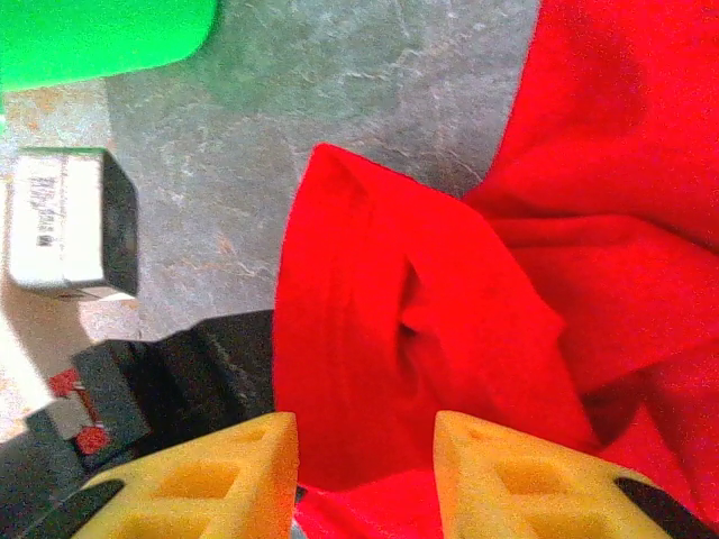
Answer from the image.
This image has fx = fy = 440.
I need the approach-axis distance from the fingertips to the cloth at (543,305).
About 0.3 inches.
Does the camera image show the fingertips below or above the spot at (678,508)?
Above.
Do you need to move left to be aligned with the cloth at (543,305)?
Nope.
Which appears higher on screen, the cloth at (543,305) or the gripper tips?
The cloth at (543,305).
